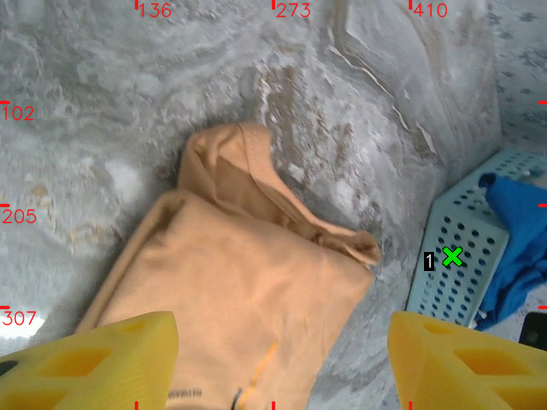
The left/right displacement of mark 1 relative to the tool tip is 197 millimeters right.
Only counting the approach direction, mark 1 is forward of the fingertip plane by 254 millimeters.
